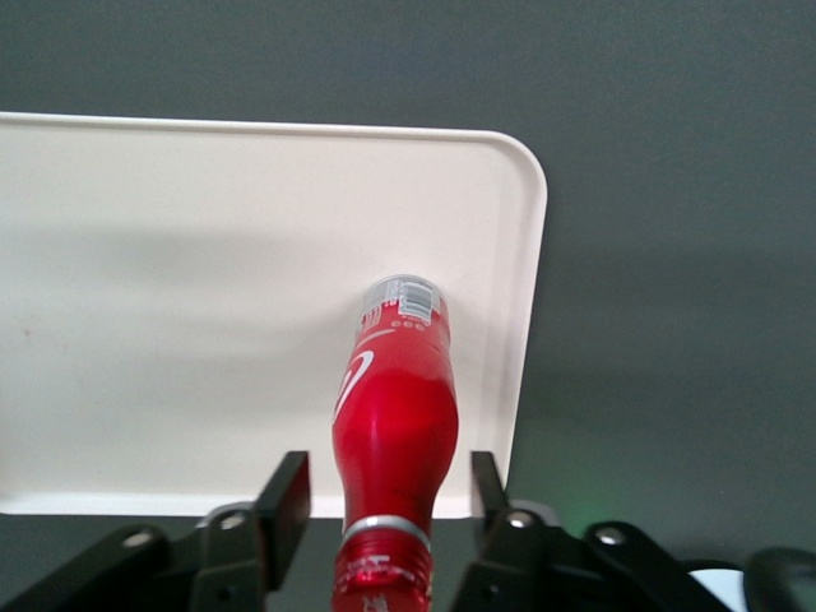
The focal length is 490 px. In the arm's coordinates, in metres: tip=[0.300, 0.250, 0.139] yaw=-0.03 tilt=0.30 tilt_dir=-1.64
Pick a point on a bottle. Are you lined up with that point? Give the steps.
Bottle: pixel (395, 430)
Spot straight below the gripper: (382, 475)
Gap right in the picture ≈ 0.005 m
Gap up in the picture ≈ 0.013 m
Picture right, in the arm's axes = (cos(yaw), sin(yaw)) = (cos(-0.03), sin(-0.03)) = (1.000, -0.030)
Picture up, in the arm's axes = (-sin(yaw), cos(yaw)) = (0.030, 1.000)
Move = gap right * picture right + gap up * picture up = 0.005 * (1.000, -0.030) + 0.013 * (0.030, 1.000) = (0.005, 0.013) m
Target = tip + move = (0.300, 0.250) + (0.005, 0.013) = (0.305, 0.263) m
Length of the move = sqrt(0.005^2 + 0.013^2) = 0.014 m
Lined up (within 0.02 m)? 0.014 < 0.02, so yes
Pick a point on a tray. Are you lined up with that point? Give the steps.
Tray: pixel (191, 264)
Spot straight below the gripper: (382, 475)
Gap right in the picture ≈ -0.120 m
Gap up in the picture ≈ 0.020 m
Picture right, in the arm's axes = (cos(yaw), sin(yaw)) = (cos(-0.03), sin(-0.03)) = (1.000, -0.030)
Picture up, in the arm's axes = (-sin(yaw), cos(yaw)) = (0.030, 1.000)
Move = gap right * picture right + gap up * picture up = -0.120 * (1.000, -0.030) + 0.020 * (0.030, 1.000) = (-0.119, 0.024) m
Target = tip + move = (0.300, 0.250) + (-0.119, 0.024) = (0.181, 0.274) m
Length of the move = sqrt((-0.119)^2 + 0.024^2) = 0.121 m
Lined up (within 0.02 m)? 0.121 >= 0.02, so no
